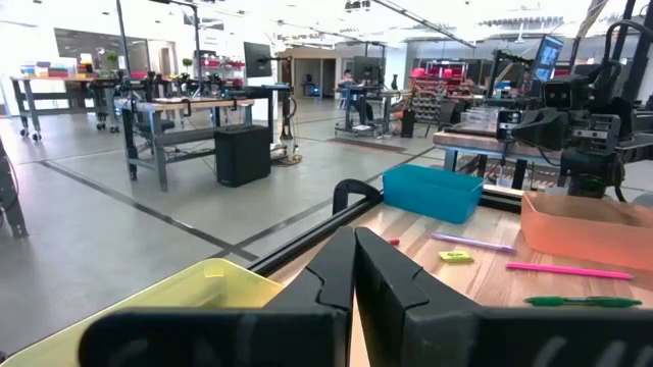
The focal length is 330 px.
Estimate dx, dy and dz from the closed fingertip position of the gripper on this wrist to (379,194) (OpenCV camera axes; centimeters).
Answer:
(9.7, -0.3, 59.6)

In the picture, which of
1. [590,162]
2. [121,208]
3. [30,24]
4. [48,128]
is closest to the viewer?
[590,162]

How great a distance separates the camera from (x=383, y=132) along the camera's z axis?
5.911 metres

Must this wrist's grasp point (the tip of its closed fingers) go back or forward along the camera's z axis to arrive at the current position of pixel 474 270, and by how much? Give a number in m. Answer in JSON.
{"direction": "forward", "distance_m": 0.356}

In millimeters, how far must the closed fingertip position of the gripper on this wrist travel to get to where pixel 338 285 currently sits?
44

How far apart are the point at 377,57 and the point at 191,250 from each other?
4196 millimetres

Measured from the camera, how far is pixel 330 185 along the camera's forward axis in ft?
12.157

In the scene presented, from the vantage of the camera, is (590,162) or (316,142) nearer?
(590,162)

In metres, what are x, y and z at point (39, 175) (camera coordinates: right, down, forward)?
(-3.152, -0.116, 3.563)

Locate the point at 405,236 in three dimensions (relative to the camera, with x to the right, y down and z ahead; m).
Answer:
(0.132, 0.085, 0.568)

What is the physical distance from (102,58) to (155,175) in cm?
232.5

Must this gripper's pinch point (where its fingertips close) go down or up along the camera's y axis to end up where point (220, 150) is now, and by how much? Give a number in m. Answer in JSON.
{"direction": "up", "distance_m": 0.399}

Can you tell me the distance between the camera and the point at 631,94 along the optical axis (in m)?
0.489

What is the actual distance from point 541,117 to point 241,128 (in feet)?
11.019

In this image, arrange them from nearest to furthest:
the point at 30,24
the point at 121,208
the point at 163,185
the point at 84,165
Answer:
the point at 121,208 < the point at 163,185 < the point at 84,165 < the point at 30,24

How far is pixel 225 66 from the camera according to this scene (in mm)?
4503

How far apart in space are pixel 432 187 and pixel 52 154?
204.18 inches

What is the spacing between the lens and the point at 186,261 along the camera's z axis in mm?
2087

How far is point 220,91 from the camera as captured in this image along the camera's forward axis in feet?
12.399

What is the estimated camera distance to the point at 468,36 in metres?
4.865

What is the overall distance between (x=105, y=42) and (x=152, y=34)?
0.716 meters

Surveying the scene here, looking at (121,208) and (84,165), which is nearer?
(121,208)

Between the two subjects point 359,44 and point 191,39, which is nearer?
point 191,39

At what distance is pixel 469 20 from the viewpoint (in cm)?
476.0

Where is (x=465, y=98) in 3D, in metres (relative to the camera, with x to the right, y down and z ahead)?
(2.209, -1.421, 5.307)

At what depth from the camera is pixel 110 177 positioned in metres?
3.610

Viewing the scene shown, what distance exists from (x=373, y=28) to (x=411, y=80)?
3.275 ft
